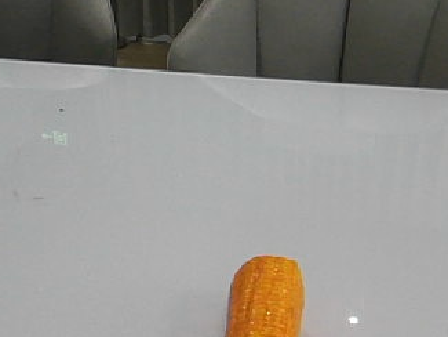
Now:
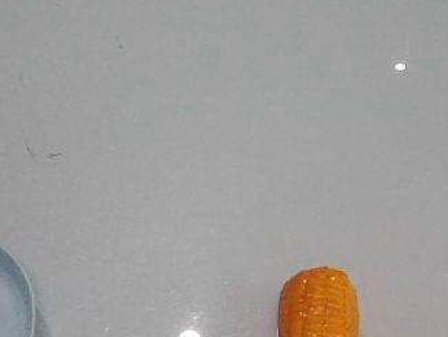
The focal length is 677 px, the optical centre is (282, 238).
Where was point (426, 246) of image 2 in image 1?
[370, 278]
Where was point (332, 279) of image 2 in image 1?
[284, 261]
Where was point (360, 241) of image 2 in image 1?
[310, 270]
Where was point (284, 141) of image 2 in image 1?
[249, 206]
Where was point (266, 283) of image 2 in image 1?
[221, 291]
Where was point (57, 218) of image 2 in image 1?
[30, 237]
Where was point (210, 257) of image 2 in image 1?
[170, 271]
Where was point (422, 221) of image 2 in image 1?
[367, 262]
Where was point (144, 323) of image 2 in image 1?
[99, 309]
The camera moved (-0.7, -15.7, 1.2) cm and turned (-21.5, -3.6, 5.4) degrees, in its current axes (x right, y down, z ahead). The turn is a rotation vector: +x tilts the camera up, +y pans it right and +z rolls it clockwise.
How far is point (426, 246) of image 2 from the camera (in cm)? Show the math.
In image 1: (370, 278)
Lens distortion: small
Without the rotation = (370, 278) rotated by (21.5, 3.6, -5.4) degrees = (411, 4)
Parallax in y = 4 - 246 = -242 px
Pixels from centre = 4 - 238 = -234 px
Depth = (focal length * move down - pixels from centre * move ahead) / parallax = (677 * (-15.7) - (-234) * 1.2) / (-242) = (-10628.9 - (-280.8)) / (-242) = -10348.1 / (-242) = 42.8 cm
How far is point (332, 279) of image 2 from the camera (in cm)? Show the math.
In image 1: (284, 261)
Lens distortion: small
Without the rotation = (284, 261) rotated by (21.5, 3.6, -5.4) degrees = (318, -5)
Parallax in y = -5 - 279 = -284 px
Pixels from centre = -5 - 238 = -243 px
Depth = (focal length * move down - pixels from centre * move ahead) / parallax = (677 * (-15.7) - (-243) * 1.2) / (-284) = (-10628.9 - (-291.6)) / (-284) = -10337.3 / (-284) = 36.4 cm
